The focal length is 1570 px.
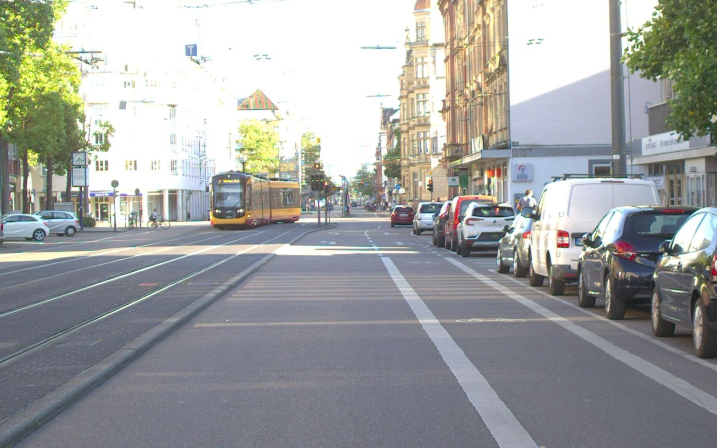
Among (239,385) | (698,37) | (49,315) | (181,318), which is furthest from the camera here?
(698,37)

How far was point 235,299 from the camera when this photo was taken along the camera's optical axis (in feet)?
82.8

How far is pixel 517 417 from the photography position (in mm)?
11497

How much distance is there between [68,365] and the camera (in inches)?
585

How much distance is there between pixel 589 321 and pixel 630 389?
278 inches

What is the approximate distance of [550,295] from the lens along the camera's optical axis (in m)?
25.8

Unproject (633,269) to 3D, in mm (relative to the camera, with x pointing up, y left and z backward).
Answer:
(-564, -3467, -19822)

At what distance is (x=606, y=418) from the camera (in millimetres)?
11378

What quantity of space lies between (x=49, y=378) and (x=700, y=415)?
5728 mm

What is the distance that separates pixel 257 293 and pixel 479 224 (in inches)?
742

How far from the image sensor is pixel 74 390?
503 inches

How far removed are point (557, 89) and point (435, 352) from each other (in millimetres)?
60047

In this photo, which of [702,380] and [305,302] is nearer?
[702,380]

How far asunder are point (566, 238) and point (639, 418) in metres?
14.6

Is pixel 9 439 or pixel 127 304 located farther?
pixel 127 304

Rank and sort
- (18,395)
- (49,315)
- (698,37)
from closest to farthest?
(18,395) < (49,315) < (698,37)

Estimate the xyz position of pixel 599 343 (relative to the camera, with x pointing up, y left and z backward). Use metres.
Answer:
(-1.30, -2.63, -17.19)

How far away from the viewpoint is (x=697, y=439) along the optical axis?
415 inches

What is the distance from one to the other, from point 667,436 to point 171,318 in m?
10.4

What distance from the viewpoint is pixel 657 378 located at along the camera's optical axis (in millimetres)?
13899

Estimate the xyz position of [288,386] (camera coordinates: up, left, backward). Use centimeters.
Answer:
(-140, 60, -1358)

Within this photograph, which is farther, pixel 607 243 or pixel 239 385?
pixel 607 243

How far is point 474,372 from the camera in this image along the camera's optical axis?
14540 mm
